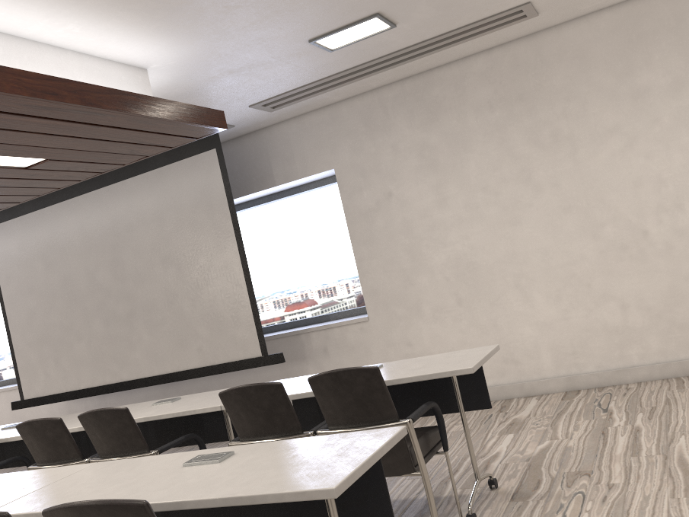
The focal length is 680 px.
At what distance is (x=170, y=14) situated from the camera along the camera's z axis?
363 centimetres

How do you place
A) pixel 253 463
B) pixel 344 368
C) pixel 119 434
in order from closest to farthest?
pixel 253 463 → pixel 344 368 → pixel 119 434

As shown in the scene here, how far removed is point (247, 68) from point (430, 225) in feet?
7.06

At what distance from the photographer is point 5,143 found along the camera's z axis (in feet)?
12.3

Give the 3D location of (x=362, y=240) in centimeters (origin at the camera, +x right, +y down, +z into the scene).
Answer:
(17, -17, 627)

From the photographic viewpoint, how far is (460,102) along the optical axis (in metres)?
5.77

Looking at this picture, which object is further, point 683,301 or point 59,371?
point 59,371

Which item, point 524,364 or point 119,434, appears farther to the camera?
point 524,364

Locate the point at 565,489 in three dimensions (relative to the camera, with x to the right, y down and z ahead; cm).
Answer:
(115, 121, 352)

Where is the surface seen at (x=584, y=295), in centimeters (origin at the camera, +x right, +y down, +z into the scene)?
(195, 30, 546)

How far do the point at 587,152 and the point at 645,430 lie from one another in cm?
227

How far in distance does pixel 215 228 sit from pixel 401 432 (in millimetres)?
4167

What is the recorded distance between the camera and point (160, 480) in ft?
8.05

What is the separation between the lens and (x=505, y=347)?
227 inches

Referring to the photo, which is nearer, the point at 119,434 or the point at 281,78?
the point at 119,434

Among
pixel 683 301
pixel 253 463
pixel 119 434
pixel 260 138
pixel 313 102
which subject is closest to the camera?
pixel 253 463

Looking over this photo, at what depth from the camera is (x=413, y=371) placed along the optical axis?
3.52 meters

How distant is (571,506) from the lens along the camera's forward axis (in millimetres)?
3297

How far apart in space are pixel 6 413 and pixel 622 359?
7.25 meters

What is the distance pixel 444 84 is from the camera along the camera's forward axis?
5.82 meters

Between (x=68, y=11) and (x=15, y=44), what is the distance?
0.37m

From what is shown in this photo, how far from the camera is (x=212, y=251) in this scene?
623 cm

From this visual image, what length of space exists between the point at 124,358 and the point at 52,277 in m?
1.21
